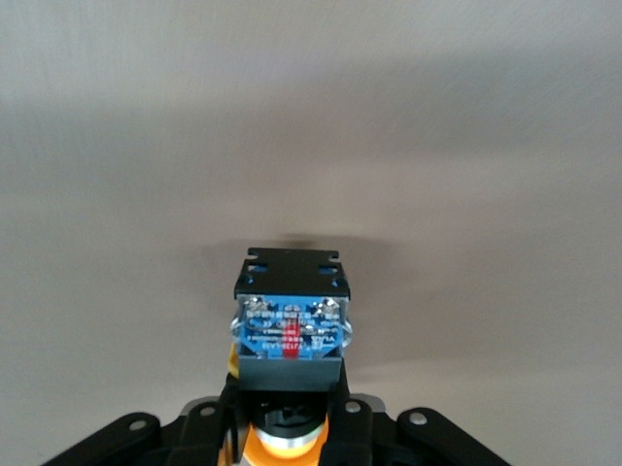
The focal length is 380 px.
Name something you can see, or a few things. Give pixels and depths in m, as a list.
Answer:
- button [290,325]: 0.115 m

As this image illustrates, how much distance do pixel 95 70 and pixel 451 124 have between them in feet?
0.395

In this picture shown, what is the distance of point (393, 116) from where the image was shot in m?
0.130

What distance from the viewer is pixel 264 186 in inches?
5.50

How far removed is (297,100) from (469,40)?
59 mm

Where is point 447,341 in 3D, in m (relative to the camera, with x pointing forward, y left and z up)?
(0.174, -0.062, -0.048)

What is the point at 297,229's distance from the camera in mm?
147

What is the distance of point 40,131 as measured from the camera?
0.423ft

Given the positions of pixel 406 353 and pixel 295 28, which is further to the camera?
pixel 406 353

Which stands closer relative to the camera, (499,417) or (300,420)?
(300,420)

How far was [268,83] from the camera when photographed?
12.4 cm

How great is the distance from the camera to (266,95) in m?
0.126

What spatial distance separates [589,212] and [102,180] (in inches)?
7.35

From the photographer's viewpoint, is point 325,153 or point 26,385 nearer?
point 325,153

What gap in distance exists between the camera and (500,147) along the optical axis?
0.444 ft

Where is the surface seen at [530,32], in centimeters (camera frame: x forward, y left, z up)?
(12.0, -6.9, 6.6)

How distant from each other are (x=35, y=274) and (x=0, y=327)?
0.116 ft

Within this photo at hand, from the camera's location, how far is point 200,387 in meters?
0.183
